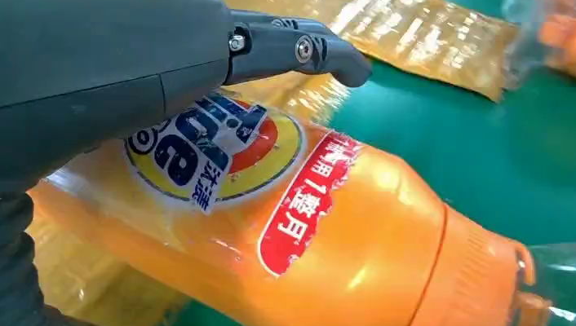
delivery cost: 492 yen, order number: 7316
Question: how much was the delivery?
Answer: the delivery cost 492 yen.

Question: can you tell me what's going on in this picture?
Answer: a dark robot hand is reaching over an orange tide bottle, with crinkly yellow plastic packs around it on a green surface.

Question: The yellow sheet @ (x=410, y=27) is how far from the camera? Answer in meters.
Answer: 0.308

Question: The spot at pixel (x=369, y=112) vs the spot at pixel (x=287, y=8): is the first one farther from the camera? Write 1 for yes and 0 for no.
Answer: 0

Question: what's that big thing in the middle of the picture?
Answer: an orange tide bottle

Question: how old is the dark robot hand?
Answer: i can't tell its age from the photo.

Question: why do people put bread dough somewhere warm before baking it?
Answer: the warmth helps the yeast work so the dough rises.

